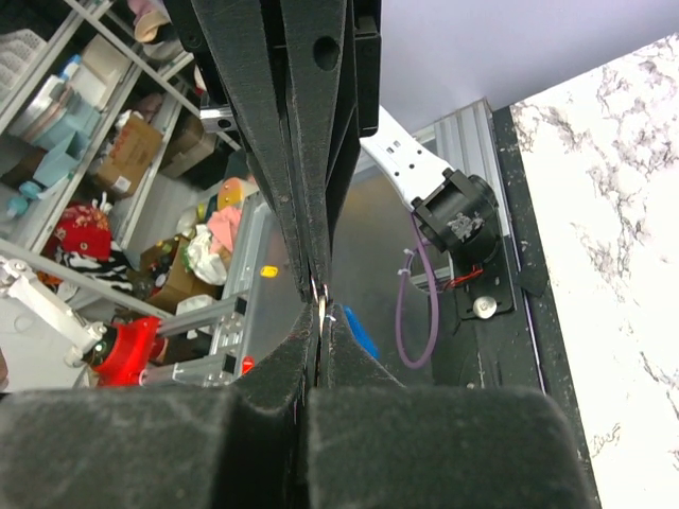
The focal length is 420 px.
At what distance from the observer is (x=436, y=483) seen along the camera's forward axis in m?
0.029

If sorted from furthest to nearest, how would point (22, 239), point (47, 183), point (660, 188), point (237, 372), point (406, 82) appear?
point (47, 183) > point (22, 239) > point (237, 372) > point (406, 82) > point (660, 188)

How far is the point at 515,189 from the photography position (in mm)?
591

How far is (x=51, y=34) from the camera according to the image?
2097 millimetres

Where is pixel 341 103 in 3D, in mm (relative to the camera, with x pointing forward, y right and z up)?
(138, 0, 51)

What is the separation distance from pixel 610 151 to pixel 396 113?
14.02 inches

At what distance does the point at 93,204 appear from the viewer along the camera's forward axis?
189.6 cm

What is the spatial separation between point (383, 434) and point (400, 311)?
57.0cm

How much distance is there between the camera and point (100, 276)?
1.807 m

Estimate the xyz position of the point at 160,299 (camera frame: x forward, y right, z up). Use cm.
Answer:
(201.3, -88.2, -20.7)

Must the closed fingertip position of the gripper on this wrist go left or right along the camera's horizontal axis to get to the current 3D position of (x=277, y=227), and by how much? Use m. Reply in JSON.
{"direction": "left", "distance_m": 0.132}

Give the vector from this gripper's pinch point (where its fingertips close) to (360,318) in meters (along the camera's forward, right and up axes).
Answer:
(0.485, 0.033, -0.074)

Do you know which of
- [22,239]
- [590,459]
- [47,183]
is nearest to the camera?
[590,459]

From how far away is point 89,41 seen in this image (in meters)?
2.166

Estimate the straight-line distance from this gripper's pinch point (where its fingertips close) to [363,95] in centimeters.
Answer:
8.8

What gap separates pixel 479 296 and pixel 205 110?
438 mm

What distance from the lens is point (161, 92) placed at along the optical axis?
2479mm

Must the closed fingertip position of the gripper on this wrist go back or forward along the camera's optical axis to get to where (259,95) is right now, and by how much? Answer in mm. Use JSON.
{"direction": "back", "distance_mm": 22}

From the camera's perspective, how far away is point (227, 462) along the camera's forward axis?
3.8 cm

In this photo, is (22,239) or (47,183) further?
(47,183)

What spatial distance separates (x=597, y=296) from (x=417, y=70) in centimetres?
43.7

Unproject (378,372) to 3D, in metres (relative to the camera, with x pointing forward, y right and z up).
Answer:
(0.085, 0.007, -0.024)

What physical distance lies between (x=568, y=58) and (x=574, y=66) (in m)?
0.020

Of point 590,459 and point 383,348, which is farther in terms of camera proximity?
point 383,348

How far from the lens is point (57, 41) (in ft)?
6.540

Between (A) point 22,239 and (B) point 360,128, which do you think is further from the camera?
(A) point 22,239

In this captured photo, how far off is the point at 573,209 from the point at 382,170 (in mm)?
250
